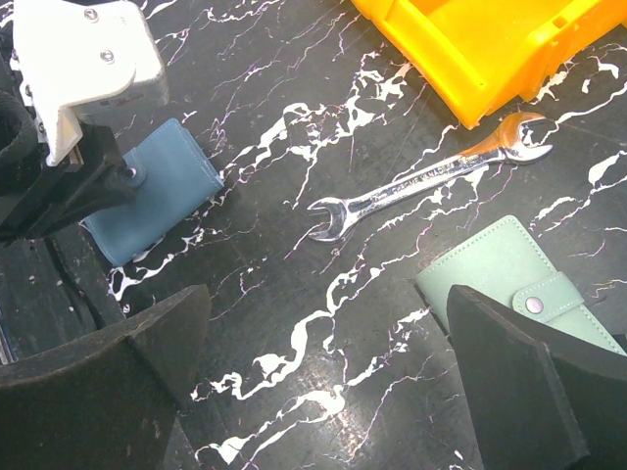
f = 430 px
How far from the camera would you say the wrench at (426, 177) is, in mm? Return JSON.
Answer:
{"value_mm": 301}
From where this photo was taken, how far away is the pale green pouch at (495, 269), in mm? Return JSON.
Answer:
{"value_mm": 247}
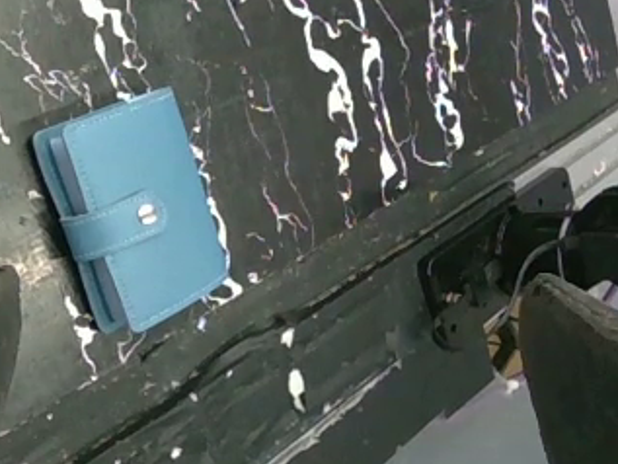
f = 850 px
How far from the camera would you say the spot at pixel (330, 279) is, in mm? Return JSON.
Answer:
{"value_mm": 534}
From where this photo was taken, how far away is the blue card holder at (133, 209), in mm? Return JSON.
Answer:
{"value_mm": 396}
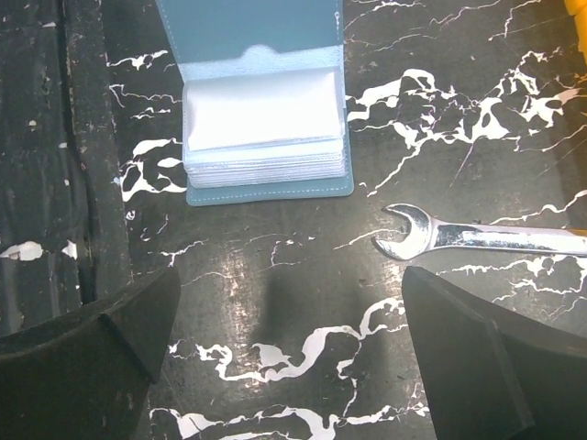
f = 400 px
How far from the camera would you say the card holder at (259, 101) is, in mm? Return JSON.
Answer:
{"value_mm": 240}
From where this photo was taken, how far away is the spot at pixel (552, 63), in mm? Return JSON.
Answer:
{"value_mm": 251}
